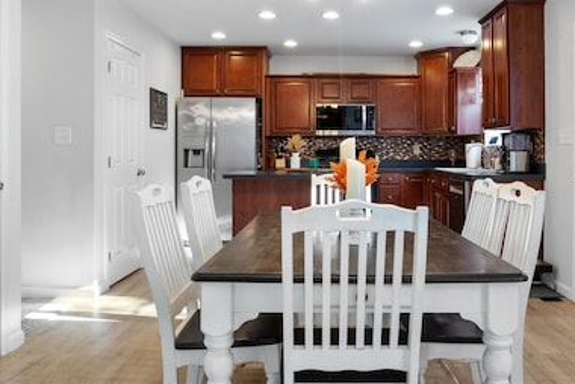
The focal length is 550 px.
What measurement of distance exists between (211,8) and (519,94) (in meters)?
2.78

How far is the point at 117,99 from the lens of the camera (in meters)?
4.70

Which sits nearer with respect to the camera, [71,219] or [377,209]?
[377,209]

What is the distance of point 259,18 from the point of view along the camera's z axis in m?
5.26

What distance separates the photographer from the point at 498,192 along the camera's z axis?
7.53 feet

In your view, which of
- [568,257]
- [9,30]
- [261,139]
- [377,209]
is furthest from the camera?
[261,139]

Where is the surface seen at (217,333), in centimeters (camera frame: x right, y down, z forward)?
(-20, 41, 165)

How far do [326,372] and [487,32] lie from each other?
166 inches

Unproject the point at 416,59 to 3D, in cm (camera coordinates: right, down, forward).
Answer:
(168, -172, 696)

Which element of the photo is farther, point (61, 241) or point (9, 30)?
point (61, 241)

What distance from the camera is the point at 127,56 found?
16.2 ft

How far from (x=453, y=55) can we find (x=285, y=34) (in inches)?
84.2

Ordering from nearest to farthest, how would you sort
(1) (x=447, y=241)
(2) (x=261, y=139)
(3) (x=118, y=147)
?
(1) (x=447, y=241)
(3) (x=118, y=147)
(2) (x=261, y=139)

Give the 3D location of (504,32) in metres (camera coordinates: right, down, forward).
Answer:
(1.84, -1.35, 4.46)

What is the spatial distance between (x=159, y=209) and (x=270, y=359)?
2.32 ft

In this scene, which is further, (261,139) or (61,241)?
(261,139)

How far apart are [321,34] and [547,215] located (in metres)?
2.99

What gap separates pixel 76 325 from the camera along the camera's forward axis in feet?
11.9

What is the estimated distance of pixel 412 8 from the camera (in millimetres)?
4722

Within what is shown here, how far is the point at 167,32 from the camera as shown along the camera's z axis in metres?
5.92

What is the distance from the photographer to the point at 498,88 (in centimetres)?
459

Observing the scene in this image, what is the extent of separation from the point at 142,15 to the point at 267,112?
2.07m

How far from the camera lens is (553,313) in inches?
143
